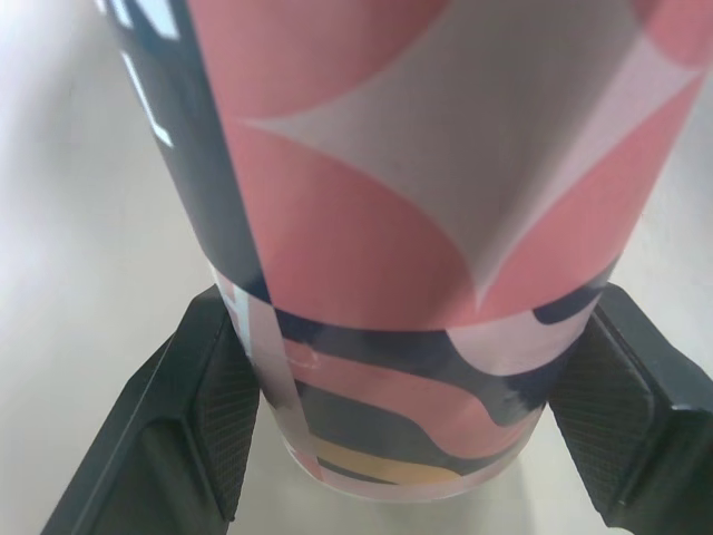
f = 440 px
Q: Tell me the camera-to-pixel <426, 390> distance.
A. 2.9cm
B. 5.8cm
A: B. 5.8cm
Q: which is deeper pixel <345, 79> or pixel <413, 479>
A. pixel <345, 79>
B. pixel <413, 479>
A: B. pixel <413, 479>
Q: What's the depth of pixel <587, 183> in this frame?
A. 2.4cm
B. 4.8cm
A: B. 4.8cm
